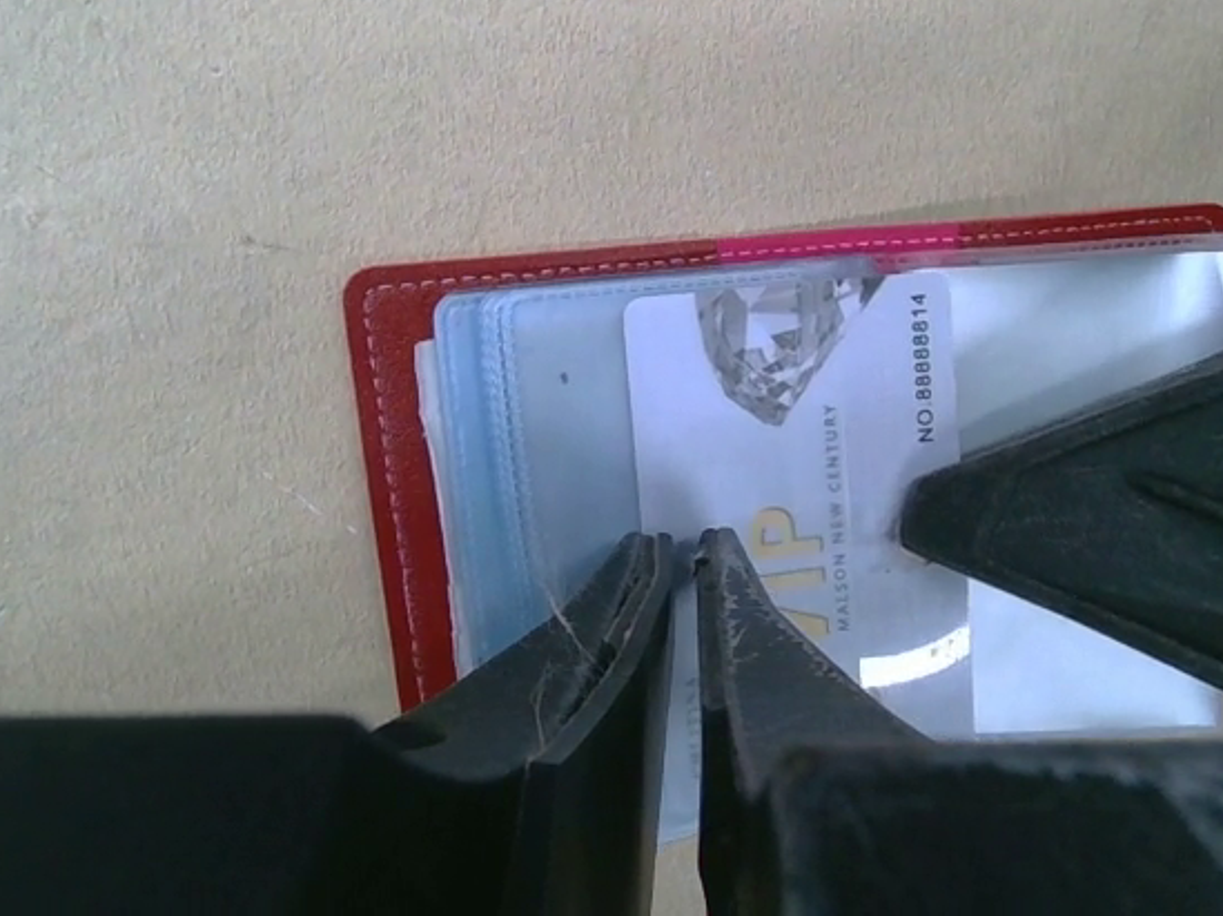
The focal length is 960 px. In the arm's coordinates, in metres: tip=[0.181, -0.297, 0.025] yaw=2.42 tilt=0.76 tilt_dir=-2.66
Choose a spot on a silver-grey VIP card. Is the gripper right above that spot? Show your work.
Silver-grey VIP card: at (798, 413)
Where the gripper would land: (653, 524)
Error right in the image: about 0.022 m
Error up in the image: about 0.019 m
Image right, in the arm's axes = (cos(yaw), sin(yaw)) = (cos(2.42), sin(2.42)) = (-0.751, 0.661)
Image up, in the arm's axes = (-sin(yaw), cos(yaw)) = (-0.661, -0.751)
Move = error right * image right + error up * image up = 0.022 * (-0.751, 0.661) + 0.019 * (-0.661, -0.751) = (-0.029, 0.000) m
Target = tip + move = (0.181, -0.297) + (-0.029, 0.000) = (0.152, -0.297) m
Distance to move = sqrt((-0.029)^2 + 0.000^2) = 0.029 m
Lined up (within 0.02 m)? 0.029 >= 0.02, so no
